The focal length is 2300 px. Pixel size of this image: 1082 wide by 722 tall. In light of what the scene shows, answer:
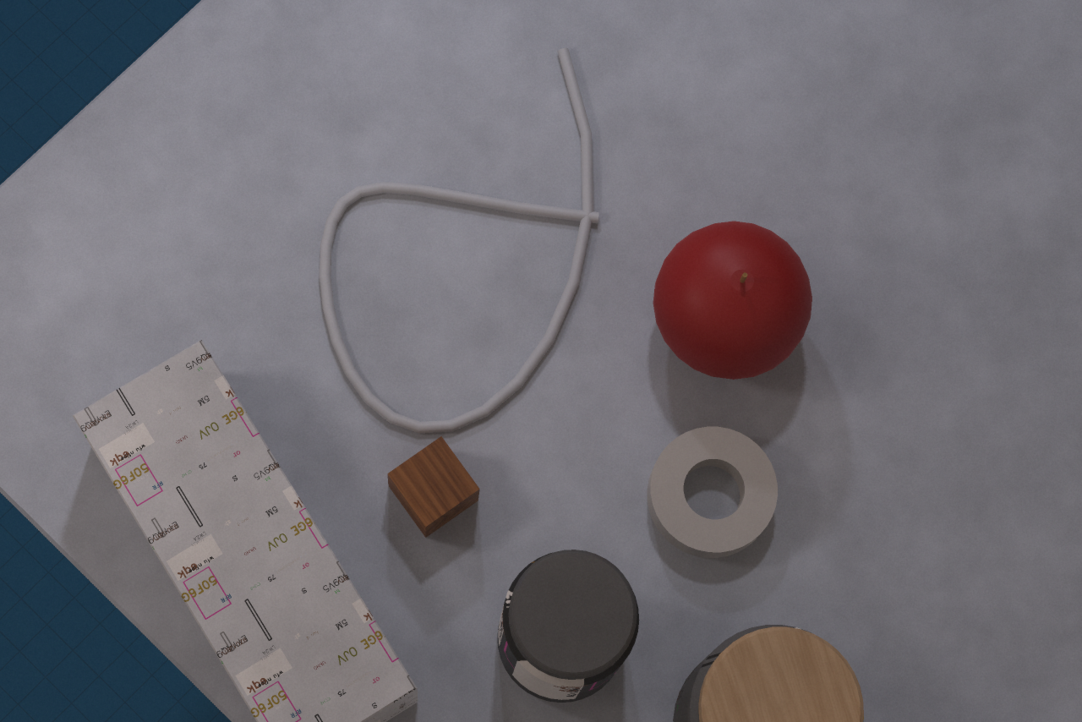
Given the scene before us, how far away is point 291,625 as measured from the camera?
111.3 centimetres

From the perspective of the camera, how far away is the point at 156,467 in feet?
3.701

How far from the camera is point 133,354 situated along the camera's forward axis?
121.4 centimetres

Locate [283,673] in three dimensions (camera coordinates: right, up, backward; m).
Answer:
(-0.124, -0.150, -1.107)

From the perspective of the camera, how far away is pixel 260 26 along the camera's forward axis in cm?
126.1

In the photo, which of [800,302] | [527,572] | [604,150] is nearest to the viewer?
[527,572]

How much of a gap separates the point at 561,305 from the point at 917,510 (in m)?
0.217

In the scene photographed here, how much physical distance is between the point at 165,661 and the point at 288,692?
0.872 meters

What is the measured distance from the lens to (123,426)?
1.132 meters

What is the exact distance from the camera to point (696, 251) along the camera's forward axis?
46.19 inches

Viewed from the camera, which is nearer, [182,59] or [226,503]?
[226,503]

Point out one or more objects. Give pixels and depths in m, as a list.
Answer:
- jar [567, 626]: 1.085 m
- box [243, 548]: 1.121 m

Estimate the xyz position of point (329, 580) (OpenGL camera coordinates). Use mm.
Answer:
(-103, -107, -1119)

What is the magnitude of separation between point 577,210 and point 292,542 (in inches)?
9.84

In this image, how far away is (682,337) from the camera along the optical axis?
3.855 ft

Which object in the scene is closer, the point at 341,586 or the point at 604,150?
the point at 341,586

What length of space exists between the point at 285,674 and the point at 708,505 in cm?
24.7

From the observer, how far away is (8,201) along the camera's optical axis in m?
1.231
